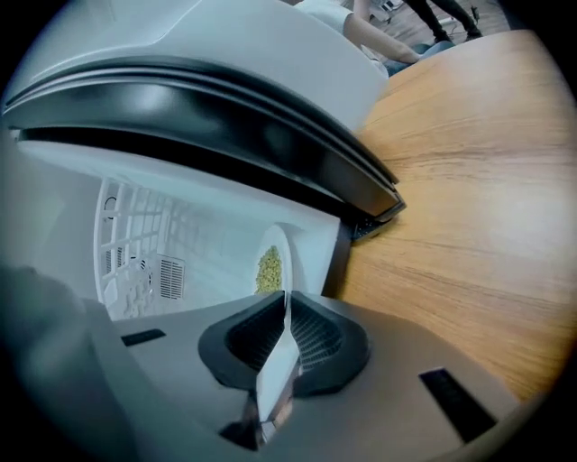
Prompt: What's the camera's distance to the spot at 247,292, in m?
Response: Roughly 0.287 meters.

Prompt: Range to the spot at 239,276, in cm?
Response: Roughly 28.1 centimeters.

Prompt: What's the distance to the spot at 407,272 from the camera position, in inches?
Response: Roughly 3.6 inches.

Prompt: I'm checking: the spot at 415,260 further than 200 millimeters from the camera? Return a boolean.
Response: False

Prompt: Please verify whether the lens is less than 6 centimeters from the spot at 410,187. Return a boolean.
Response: False

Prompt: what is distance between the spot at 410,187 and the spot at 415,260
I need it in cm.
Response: Roughly 6.8 centimeters.

